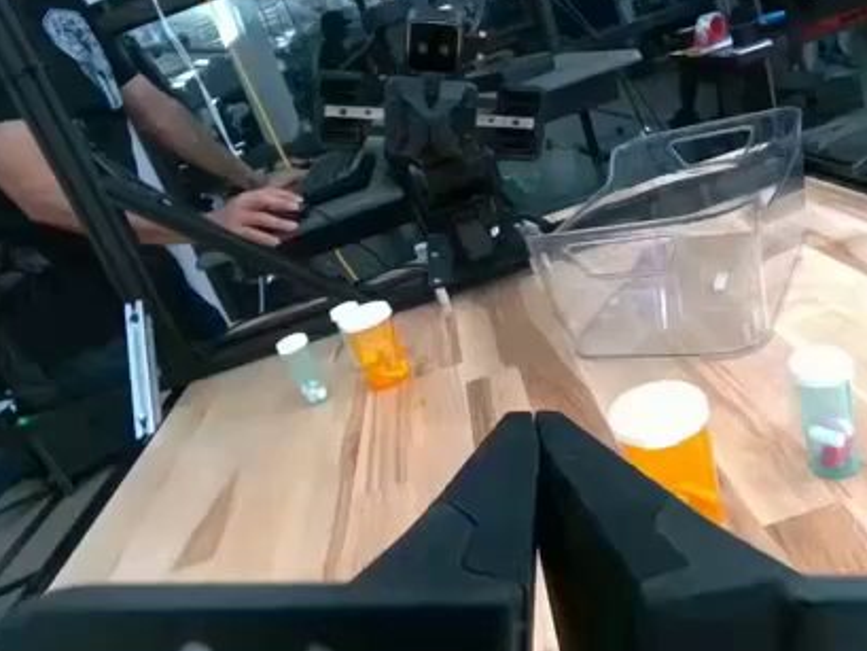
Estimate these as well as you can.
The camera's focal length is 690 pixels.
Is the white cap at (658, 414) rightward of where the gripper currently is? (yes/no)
Yes.
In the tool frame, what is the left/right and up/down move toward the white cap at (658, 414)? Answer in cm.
7.3 cm to the right, then 9.8 cm down.
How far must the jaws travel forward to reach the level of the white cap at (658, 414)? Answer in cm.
Approx. 18.6 cm.
